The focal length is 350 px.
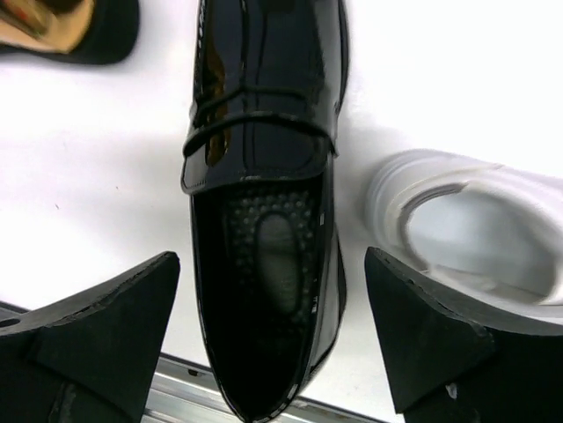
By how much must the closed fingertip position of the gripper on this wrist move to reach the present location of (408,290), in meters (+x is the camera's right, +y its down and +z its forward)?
(0.041, 0.003, -0.050)

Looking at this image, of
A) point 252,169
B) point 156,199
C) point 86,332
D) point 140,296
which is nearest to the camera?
point 86,332

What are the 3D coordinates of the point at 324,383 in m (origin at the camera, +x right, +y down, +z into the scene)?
(0.032, 0.130, 0.266)

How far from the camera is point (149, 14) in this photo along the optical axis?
0.249m

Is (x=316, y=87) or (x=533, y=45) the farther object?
(x=533, y=45)

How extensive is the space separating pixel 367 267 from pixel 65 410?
0.377 ft

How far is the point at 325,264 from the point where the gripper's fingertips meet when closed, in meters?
0.031

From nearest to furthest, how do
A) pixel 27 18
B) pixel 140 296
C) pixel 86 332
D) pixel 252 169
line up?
pixel 86 332 < pixel 140 296 < pixel 252 169 < pixel 27 18

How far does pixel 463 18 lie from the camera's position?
0.204 m

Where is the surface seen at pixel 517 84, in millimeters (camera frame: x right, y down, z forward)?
(139, -77, 203)

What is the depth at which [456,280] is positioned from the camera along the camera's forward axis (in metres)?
0.169

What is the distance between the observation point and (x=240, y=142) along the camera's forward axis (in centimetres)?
16.2

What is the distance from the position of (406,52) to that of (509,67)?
60mm

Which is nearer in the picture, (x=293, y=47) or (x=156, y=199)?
(x=293, y=47)

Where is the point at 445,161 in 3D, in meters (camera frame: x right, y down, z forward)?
(0.100, -0.032, 0.213)

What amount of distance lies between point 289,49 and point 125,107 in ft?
0.515

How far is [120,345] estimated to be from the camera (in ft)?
0.317

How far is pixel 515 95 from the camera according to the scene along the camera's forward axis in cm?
20.5

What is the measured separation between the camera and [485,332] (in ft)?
0.208

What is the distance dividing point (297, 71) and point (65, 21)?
15.3 cm

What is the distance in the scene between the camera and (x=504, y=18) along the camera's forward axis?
0.654 feet

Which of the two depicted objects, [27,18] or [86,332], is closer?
[86,332]

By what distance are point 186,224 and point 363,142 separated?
5.74 inches

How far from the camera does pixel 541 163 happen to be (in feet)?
0.680

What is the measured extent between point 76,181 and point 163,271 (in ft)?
0.691

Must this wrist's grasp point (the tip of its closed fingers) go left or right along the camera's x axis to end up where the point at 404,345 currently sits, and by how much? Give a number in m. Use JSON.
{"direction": "right", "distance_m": 0.042}

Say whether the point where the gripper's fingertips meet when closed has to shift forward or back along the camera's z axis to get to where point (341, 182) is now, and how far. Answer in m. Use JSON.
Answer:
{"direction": "forward", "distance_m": 0.089}
